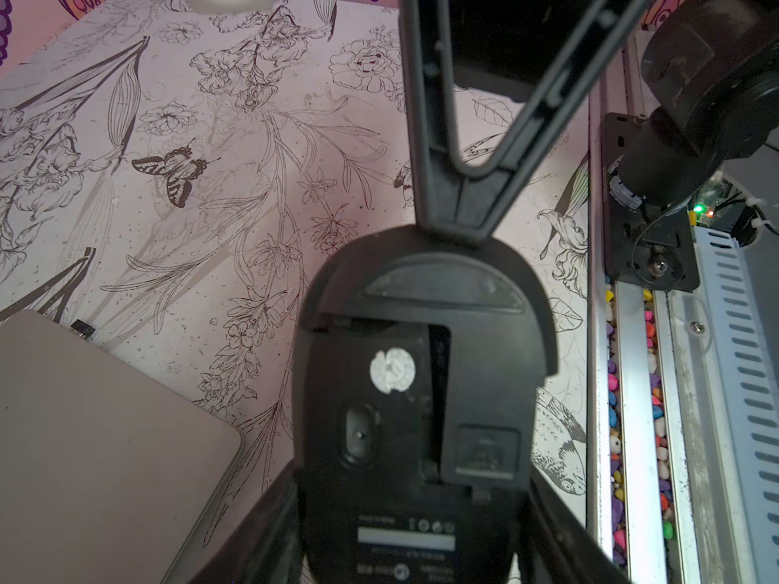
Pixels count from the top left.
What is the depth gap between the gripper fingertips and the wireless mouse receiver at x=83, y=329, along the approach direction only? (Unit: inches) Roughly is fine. 6 inches
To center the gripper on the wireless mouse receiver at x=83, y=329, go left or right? Left
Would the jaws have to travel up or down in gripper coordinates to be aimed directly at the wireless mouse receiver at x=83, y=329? Down
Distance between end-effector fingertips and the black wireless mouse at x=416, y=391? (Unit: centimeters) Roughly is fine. 4 centimeters
